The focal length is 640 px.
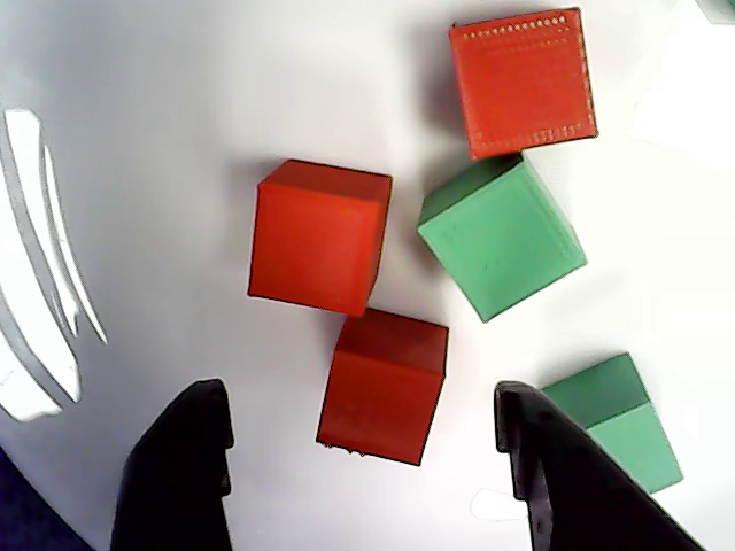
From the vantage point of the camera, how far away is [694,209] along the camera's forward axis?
11.9cm

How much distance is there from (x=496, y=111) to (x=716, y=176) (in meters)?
0.053

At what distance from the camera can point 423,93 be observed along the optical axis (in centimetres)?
11.6

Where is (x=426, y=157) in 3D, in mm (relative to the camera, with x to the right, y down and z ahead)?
(3, -22, 120)

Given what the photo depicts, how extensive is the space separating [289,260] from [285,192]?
0.039 ft

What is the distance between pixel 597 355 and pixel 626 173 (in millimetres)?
39

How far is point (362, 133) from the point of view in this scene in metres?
0.119

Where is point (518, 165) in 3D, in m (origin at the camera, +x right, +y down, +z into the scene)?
(0.017, -0.017, 0.102)

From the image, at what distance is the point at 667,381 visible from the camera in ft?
0.427

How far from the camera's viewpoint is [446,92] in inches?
4.54

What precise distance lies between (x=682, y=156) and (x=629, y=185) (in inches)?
0.53

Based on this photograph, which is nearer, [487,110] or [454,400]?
[487,110]

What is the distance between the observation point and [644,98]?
0.112 meters

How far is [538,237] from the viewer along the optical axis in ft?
0.342

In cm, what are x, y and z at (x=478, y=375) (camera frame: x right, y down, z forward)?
(1.4, 2.2, 13.4)

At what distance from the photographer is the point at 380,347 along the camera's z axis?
0.386 feet

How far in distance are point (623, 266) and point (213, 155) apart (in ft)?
0.286

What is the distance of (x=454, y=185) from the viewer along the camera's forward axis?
0.116m
